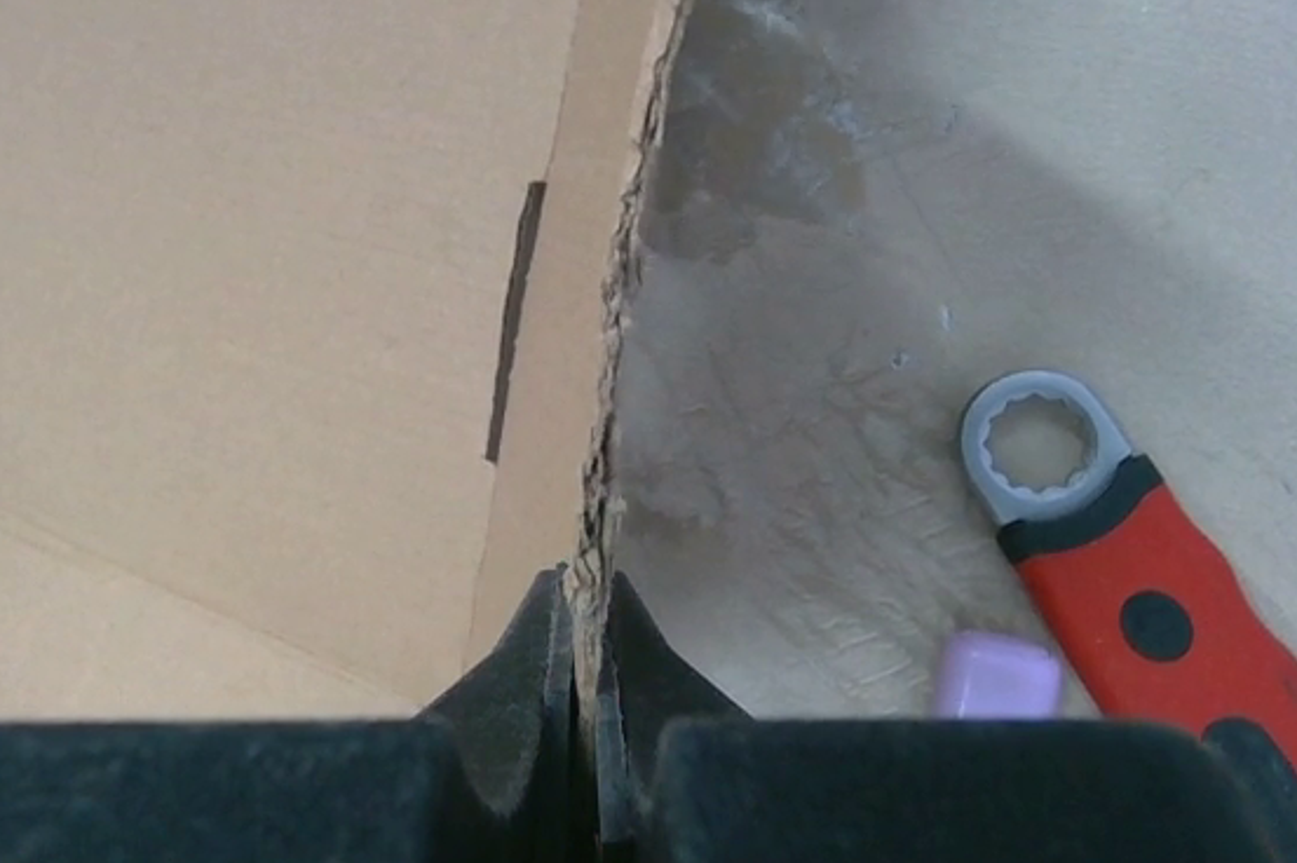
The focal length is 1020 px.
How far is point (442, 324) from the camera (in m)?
0.233
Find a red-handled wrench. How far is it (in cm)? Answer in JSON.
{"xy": [1180, 629], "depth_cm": 19.7}
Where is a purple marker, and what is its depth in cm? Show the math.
Pixel: (997, 676)
Edge pixels: (939, 675), (1063, 675)
Apparent size = 1063 - 939 = 124 px
Real size: about 2.4 cm
Distance = focal length * real size / apparent size = 1020 * 2.4 / 124 = 19.7 cm
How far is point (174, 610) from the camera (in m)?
0.266
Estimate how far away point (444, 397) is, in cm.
23.4
